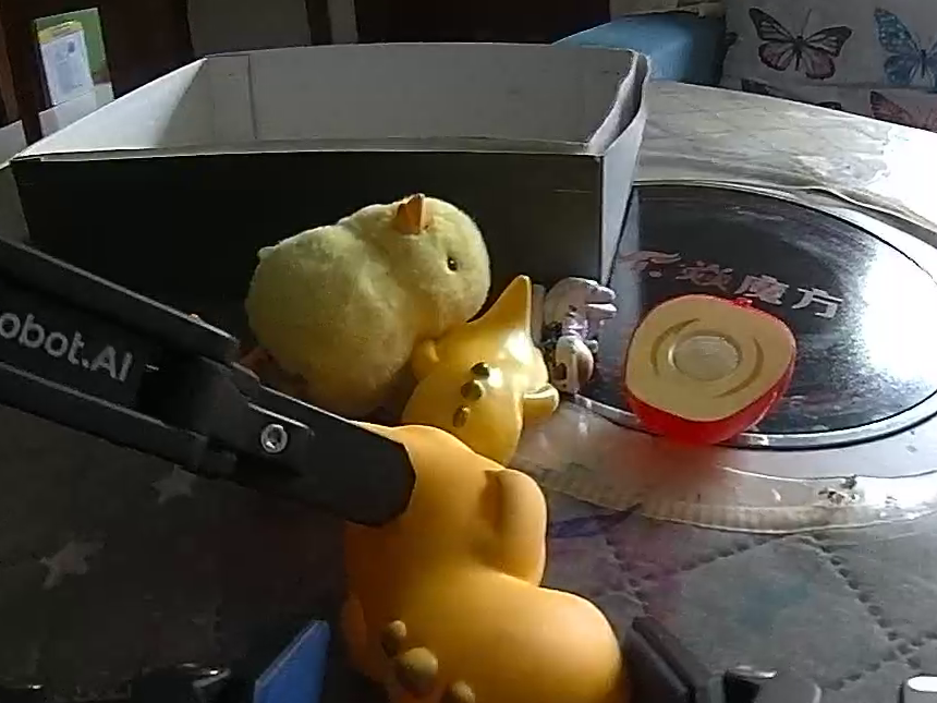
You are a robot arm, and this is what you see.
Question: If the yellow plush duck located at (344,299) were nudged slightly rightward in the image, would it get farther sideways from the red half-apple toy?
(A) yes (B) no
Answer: B

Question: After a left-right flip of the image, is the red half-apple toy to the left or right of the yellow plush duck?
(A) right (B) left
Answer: B

